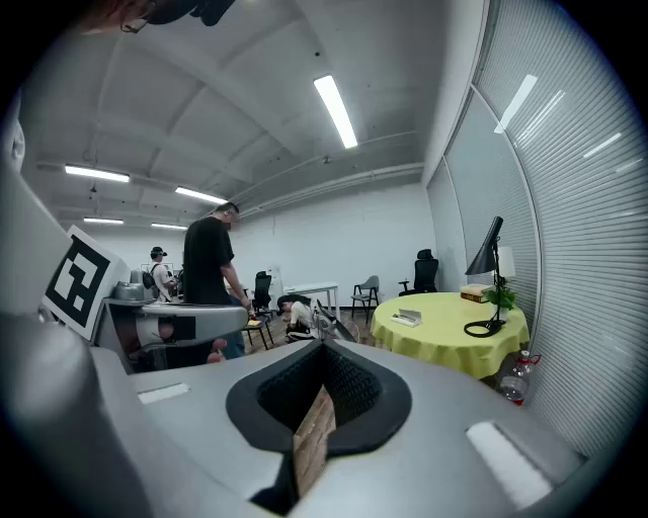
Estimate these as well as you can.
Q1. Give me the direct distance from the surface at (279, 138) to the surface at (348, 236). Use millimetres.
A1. approx 2554 millimetres

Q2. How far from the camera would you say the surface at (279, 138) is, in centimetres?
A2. I'd estimate 251.6 centimetres.

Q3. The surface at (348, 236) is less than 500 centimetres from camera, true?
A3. yes

